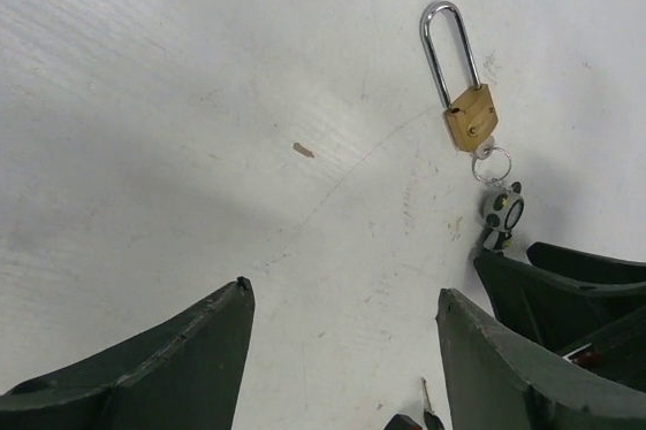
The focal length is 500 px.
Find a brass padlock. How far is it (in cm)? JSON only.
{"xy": [469, 114], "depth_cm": 27.6}
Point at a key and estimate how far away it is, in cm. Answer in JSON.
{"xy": [432, 422], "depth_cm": 36.0}
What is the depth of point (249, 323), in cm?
15.1
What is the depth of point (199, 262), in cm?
21.8
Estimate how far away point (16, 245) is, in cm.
17.3
